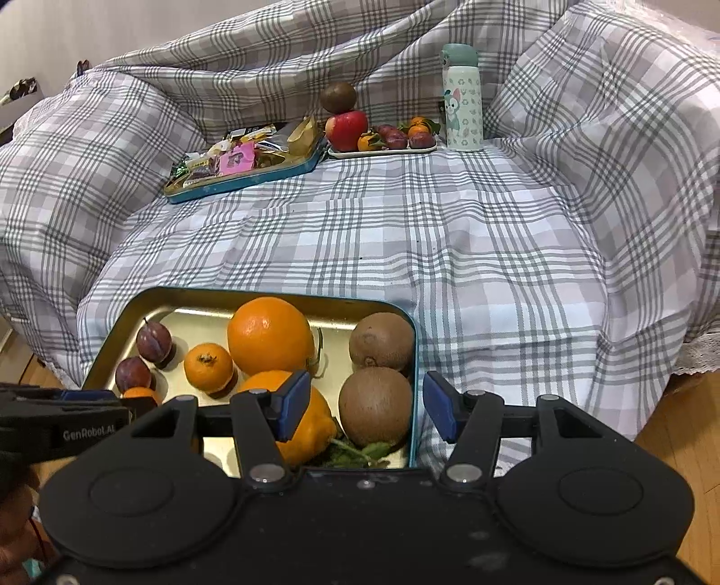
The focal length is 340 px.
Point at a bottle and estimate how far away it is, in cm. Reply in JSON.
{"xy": [461, 74], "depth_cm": 44.1}
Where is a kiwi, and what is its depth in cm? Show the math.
Pixel: (376, 397)
Endpoints: (339, 409), (411, 404)
Size in the image = sqrt((411 - 339)^2 + (409 - 404)^2) = 72 px
Real size: about 5.0 cm
Depth = focal length * real size / size in the image = 340 * 5.0 / 72 = 23.6 cm
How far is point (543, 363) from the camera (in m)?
0.257
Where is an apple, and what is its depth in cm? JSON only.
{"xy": [343, 131], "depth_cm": 52.3}
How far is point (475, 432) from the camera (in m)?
0.071
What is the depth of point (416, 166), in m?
0.474
